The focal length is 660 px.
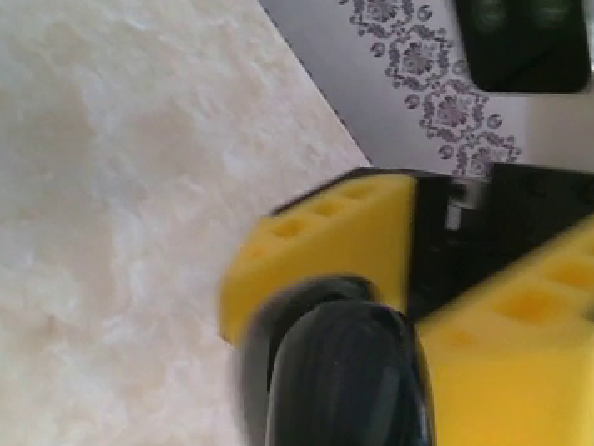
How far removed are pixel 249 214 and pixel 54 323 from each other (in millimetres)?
171

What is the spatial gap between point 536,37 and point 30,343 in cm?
22.9

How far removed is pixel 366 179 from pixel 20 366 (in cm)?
17.4

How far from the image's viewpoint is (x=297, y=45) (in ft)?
2.222

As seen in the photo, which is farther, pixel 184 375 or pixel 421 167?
pixel 421 167

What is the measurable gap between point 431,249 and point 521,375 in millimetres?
88

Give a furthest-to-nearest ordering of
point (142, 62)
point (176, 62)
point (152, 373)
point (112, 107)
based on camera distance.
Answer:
point (176, 62) → point (142, 62) → point (112, 107) → point (152, 373)

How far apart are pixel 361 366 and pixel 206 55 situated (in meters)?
0.449

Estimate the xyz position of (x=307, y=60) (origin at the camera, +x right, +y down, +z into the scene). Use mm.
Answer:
(12, -161, 678)

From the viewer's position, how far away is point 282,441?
0.236 feet

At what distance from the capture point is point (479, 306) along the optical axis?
0.110 meters

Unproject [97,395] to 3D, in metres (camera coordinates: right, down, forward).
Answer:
(-0.088, 0.076, 0.290)

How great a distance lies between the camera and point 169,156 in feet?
1.337

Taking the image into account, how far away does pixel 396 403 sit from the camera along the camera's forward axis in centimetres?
7.1

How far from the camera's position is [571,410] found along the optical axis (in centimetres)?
9.3

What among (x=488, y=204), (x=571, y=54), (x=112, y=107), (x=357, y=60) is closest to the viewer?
(x=571, y=54)

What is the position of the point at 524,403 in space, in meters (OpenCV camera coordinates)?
(0.034, 0.027, 0.095)

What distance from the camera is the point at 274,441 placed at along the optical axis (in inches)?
2.88

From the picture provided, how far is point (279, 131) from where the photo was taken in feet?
1.705

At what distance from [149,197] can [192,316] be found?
7.3cm

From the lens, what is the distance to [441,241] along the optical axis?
0.601ft

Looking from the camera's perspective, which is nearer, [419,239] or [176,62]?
[419,239]

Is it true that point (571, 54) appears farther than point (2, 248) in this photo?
No
